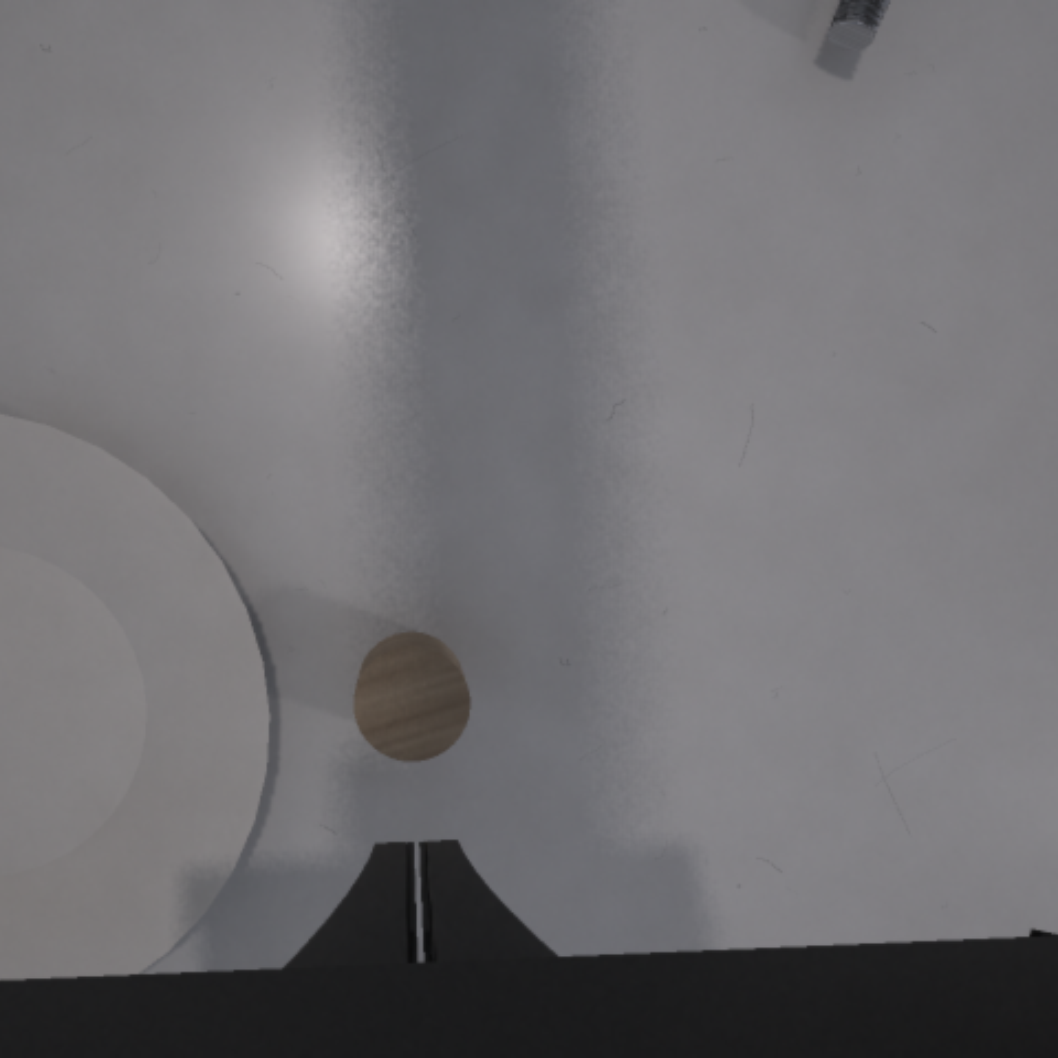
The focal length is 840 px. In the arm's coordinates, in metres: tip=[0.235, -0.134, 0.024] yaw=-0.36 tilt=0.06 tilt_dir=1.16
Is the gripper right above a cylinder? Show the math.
Cylinder: pixel (411, 697)
Spot straight below the gripper: (411, 735)
Gap right in the image ≈ -0.001 m
Gap up in the image ≈ 0.010 m
Image right, in the arm's axes = (cos(yaw), sin(yaw)) = (cos(-0.36), sin(-0.36)) = (0.936, -0.352)
Image up, in the arm's axes = (-sin(yaw), cos(yaw)) = (0.352, 0.936)
Move = gap right × image right + gap up × image up = -0.001 × (0.936, -0.352) + 0.010 × (0.352, 0.936) = (0.003, 0.010) m
Goal = tip + move = (0.235, -0.134) + (0.003, 0.010) = (0.238, -0.124) m
Length of the move = √(0.003² + 0.010²) = 0.010 m
Lined up (within 0.02 m)? 0.010 < 0.02, so yes
